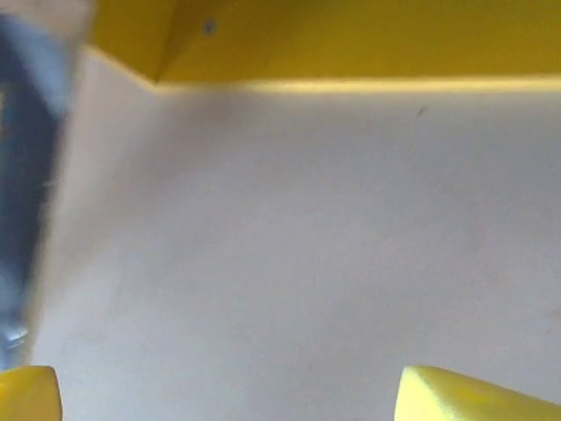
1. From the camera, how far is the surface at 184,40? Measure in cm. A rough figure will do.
About 34 centimeters
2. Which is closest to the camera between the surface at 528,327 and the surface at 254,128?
The surface at 528,327
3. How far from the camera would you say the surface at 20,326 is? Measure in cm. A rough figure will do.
About 11 centimeters
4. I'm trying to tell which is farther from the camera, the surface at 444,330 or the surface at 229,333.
The surface at 229,333
